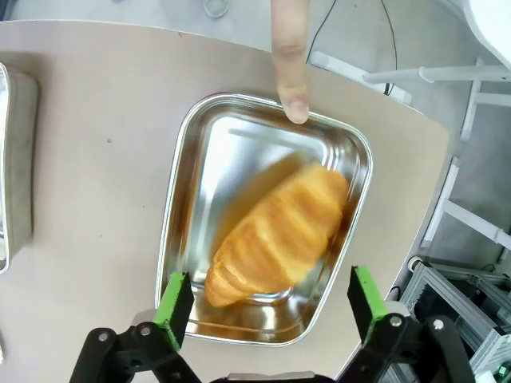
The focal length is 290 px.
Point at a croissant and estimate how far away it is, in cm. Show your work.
Position in the image: (268, 253)
Endpoints: (247, 214), (310, 270)
Size in pixels = √((310 - 247)² + (270 - 214)²) = 84 px
Actual size ≈ 5.8 cm
Distance from the camera = focal length × actual size / size in pixels = 290 × 5.8 / 84 = 20.0 cm
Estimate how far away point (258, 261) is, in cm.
18.8
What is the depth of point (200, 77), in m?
0.20
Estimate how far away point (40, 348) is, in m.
0.27
